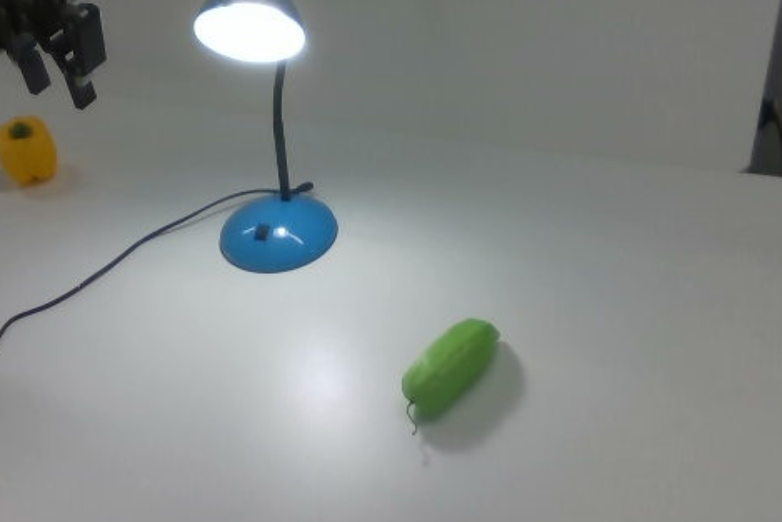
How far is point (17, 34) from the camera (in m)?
0.88
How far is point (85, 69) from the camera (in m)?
0.85
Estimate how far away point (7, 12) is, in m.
0.85
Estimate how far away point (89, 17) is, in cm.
82.6
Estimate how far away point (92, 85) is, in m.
0.89
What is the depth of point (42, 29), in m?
0.84
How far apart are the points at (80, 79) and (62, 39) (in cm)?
3.8
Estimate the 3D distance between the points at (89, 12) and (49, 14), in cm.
3.4
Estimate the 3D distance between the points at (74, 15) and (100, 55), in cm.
5.3
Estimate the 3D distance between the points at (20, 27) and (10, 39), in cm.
1.7
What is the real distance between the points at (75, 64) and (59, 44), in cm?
2.2
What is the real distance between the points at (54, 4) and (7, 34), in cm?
6.8
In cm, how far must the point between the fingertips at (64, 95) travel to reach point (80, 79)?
5.3
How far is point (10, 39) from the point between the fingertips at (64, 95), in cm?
7.3
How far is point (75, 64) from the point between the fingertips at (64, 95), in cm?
7.3
